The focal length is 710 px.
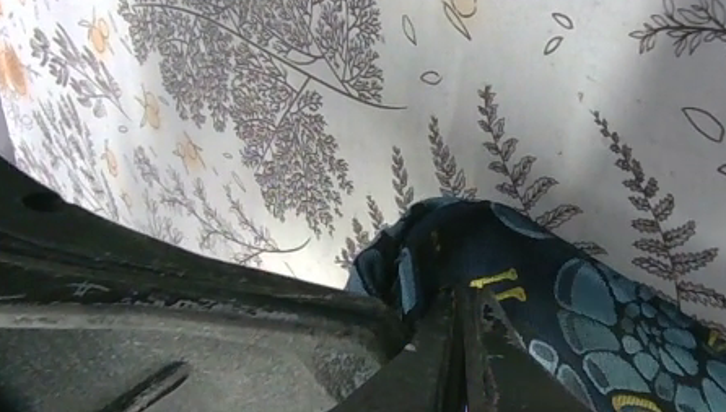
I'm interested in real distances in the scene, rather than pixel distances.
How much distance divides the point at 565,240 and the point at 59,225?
10.1cm

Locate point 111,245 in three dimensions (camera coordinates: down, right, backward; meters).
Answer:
(0.007, -0.045, -0.137)

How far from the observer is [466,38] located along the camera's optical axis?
15.2cm

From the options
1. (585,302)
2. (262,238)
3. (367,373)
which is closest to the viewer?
(367,373)

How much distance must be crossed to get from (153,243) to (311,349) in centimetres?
4.3

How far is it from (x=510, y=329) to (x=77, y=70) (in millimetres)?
292

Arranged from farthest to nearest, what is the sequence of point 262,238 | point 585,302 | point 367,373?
1. point 262,238
2. point 585,302
3. point 367,373

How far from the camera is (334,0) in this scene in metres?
0.184

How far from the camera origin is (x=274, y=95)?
0.222 meters

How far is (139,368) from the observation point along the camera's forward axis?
12.4cm

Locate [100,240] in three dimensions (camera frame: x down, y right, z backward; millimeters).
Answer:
(6, -48, -139)

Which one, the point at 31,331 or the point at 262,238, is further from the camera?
the point at 262,238

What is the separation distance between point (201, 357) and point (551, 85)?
8.3 cm

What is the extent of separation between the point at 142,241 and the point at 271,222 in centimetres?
11.1

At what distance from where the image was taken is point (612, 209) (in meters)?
0.135

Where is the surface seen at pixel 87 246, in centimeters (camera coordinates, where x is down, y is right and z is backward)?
(0.8, -4.9, -13.6)

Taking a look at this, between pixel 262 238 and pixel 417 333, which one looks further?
pixel 262 238

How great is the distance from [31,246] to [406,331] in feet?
0.226

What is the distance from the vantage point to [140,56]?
0.288 metres

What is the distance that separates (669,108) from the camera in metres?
0.119

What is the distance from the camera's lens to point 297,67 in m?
0.207

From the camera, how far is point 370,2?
0.173 metres

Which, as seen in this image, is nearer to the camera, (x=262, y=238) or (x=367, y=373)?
(x=367, y=373)
